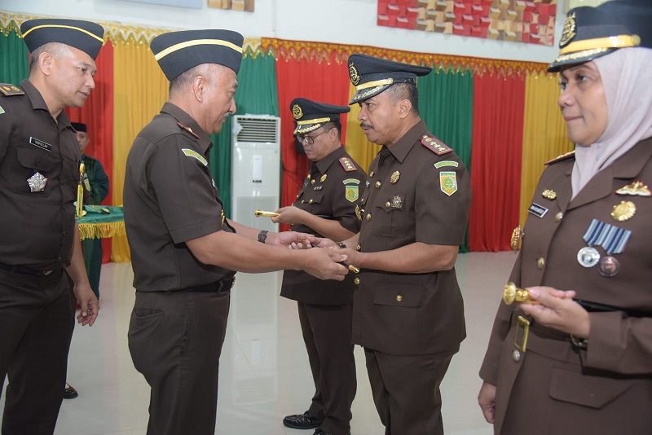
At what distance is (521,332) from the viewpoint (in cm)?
128

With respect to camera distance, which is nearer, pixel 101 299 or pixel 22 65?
pixel 101 299

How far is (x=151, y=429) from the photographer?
1.68 m

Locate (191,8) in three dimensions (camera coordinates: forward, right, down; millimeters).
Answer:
(6641, -1707, -2662)

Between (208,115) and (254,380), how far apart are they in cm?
201

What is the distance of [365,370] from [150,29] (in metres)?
5.15

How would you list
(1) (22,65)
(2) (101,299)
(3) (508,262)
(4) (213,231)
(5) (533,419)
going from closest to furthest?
1. (5) (533,419)
2. (4) (213,231)
3. (2) (101,299)
4. (1) (22,65)
5. (3) (508,262)

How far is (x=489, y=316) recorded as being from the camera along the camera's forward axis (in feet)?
15.5

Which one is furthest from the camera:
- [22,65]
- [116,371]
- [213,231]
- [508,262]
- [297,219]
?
[508,262]

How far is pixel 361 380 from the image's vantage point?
10.7 feet

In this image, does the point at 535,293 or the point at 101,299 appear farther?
the point at 101,299

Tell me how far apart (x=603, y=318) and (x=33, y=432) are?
2.08 meters

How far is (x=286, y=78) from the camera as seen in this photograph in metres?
7.15

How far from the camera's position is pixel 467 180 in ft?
6.21

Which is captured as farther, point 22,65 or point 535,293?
point 22,65

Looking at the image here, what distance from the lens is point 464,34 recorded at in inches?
310

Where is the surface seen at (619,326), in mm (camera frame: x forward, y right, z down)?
(1046, 589, 218)

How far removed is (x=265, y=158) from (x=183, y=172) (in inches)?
210

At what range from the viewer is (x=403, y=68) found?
6.54 ft

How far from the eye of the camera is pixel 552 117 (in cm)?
854

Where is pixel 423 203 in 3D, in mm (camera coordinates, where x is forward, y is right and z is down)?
(1822, 340, -50)

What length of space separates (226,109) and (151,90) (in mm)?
5367

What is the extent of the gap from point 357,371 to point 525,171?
619cm
